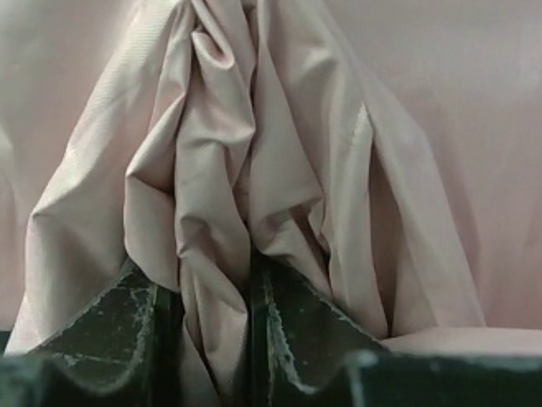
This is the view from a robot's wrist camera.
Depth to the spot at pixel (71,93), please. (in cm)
around 11.8 cm

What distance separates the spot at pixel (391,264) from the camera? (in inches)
around 4.5 in

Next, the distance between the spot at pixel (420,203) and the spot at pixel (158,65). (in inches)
around 1.9 in

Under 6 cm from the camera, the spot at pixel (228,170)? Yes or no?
no

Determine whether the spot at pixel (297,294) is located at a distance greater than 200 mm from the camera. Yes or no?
no

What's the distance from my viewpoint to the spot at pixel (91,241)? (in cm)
around 10.6 cm

